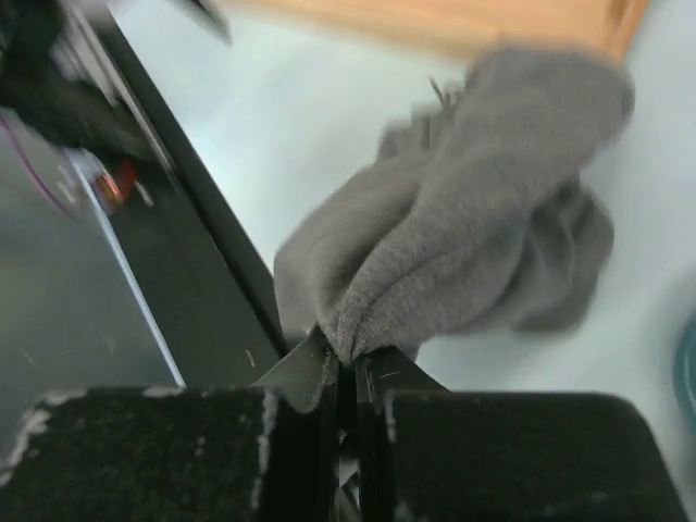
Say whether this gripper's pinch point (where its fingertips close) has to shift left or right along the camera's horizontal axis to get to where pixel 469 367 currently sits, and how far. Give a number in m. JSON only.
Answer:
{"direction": "right", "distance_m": 0.119}

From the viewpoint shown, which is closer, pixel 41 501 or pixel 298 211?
pixel 41 501

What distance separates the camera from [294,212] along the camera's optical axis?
510 millimetres

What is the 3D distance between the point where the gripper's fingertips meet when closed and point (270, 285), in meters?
0.367

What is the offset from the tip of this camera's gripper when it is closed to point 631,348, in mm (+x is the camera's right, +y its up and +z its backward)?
(264, -63, -248)

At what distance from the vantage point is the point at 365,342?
0.102 m

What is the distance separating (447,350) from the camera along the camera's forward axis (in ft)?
1.435

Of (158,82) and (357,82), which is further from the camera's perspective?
(158,82)

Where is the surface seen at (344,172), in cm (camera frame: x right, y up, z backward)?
(-1.0, 10.8, -50.4)

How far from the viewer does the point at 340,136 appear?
1.687 feet

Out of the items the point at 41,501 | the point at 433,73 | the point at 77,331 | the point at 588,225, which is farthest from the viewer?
the point at 77,331

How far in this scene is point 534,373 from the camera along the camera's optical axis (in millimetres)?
413

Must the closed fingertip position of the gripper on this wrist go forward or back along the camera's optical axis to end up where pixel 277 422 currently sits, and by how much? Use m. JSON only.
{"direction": "back", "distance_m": 0.114}

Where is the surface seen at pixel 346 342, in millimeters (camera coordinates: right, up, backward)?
(-2, -19, -101)

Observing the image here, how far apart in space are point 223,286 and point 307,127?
22.1 cm

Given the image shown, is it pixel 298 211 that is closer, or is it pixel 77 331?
pixel 298 211

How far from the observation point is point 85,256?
1.879 feet

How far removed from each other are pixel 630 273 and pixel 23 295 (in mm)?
756

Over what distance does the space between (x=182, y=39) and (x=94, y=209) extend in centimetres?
27.3

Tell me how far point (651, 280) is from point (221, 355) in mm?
458

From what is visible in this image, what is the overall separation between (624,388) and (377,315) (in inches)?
15.38

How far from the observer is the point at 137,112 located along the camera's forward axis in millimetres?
600

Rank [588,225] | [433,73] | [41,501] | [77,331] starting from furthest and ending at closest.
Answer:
[77,331]
[433,73]
[588,225]
[41,501]

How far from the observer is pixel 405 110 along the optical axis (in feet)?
1.642

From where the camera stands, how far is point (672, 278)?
1.312ft

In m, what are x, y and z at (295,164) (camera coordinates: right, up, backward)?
(-0.071, 0.121, -0.522)

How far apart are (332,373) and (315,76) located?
0.525 m
